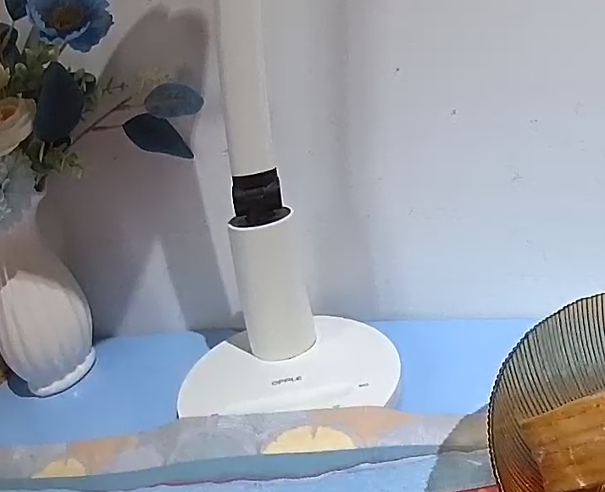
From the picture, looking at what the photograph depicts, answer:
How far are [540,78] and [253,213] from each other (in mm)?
218

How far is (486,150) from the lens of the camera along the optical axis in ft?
1.199

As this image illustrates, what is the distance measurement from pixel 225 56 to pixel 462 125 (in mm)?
173

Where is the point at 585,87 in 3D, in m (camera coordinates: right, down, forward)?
(0.189, -0.127, 0.329)

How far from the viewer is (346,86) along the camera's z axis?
0.373 meters

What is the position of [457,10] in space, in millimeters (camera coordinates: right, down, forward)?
(93, -173, 335)

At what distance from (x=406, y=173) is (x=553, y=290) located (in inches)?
6.09

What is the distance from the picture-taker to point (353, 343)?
1.244ft

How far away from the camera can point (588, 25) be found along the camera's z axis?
312 mm

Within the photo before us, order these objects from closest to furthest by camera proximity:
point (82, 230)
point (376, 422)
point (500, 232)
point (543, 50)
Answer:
point (376, 422) → point (543, 50) → point (500, 232) → point (82, 230)

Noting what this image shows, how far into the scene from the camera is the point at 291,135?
39.5cm

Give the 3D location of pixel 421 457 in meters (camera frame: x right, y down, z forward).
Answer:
(0.063, 0.114, 0.259)

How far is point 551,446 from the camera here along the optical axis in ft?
0.634

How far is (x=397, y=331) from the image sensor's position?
1.350ft

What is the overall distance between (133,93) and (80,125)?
50 mm

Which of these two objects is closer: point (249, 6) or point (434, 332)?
point (249, 6)

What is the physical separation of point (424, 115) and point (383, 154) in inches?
1.64

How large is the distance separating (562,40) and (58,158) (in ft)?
1.212

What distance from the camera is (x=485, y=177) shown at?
0.372 metres

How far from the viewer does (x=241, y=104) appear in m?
0.325

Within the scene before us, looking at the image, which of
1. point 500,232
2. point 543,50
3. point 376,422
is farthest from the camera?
point 500,232

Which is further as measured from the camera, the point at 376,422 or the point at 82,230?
the point at 82,230

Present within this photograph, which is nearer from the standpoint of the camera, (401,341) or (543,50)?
(543,50)
